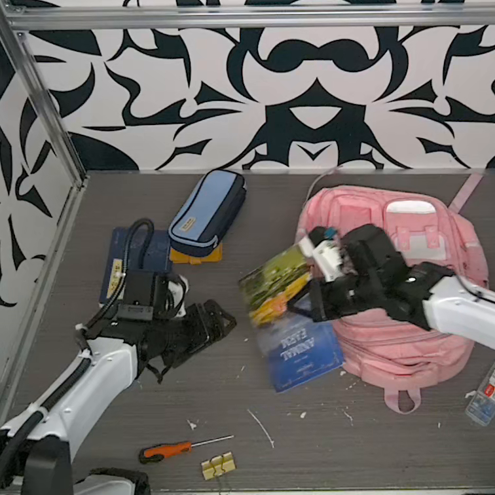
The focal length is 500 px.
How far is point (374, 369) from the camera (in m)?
0.870
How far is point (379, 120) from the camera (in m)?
1.176
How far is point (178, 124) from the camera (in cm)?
117.5
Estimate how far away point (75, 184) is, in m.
1.288
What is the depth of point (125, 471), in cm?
67.6
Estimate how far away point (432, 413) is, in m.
0.863
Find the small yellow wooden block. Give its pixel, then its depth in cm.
(213, 467), 78.6 cm
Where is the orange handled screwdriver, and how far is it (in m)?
(150, 454), 0.803 m
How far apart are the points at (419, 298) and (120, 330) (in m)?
0.381
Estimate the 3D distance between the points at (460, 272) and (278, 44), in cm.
59.4
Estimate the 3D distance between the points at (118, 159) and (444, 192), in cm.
80.7
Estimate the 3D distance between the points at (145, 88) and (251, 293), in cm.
54.1
